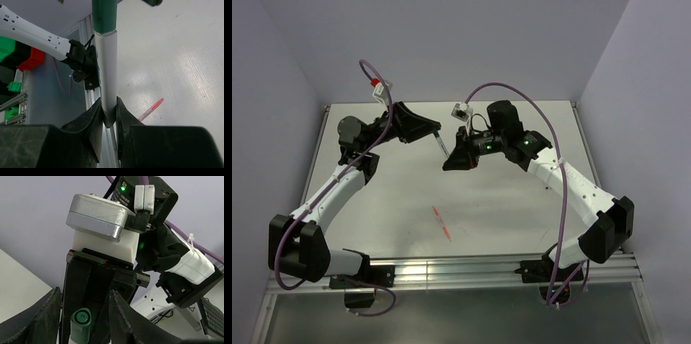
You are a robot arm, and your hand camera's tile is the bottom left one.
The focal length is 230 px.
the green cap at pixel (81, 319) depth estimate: 136 mm
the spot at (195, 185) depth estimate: 765 mm
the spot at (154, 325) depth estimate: 90 mm
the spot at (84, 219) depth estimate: 162 mm
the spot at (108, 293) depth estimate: 205 mm
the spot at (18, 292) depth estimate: 677 mm
